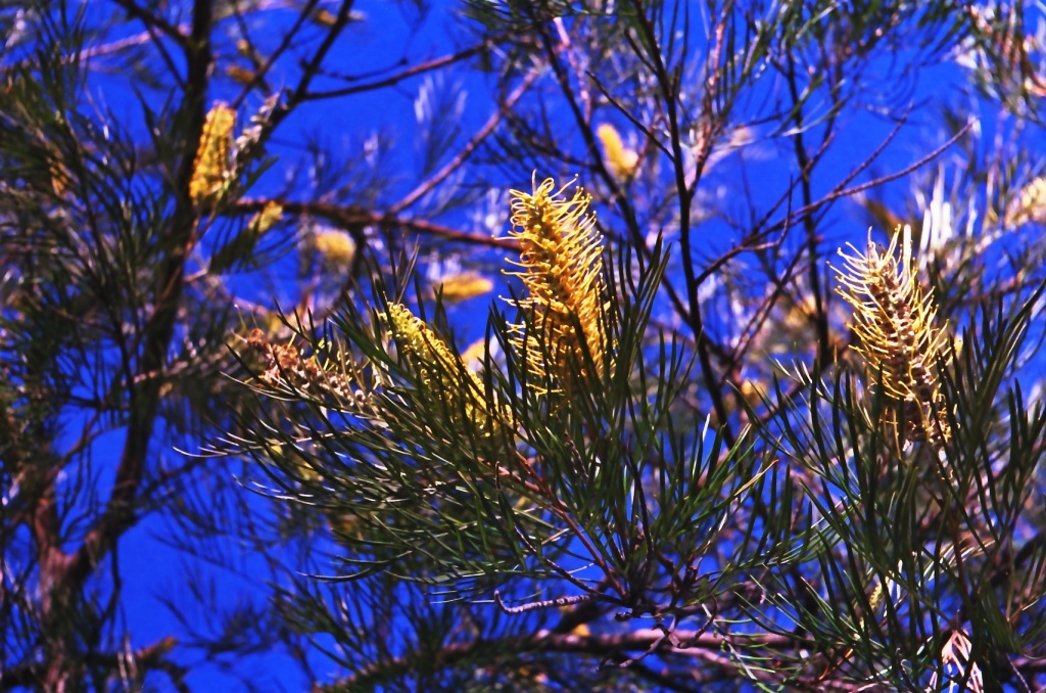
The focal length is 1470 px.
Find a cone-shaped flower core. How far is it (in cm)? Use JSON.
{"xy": [897, 333], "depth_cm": 73.5}
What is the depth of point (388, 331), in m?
0.746
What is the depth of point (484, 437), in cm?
76.7
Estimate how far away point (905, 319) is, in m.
0.735
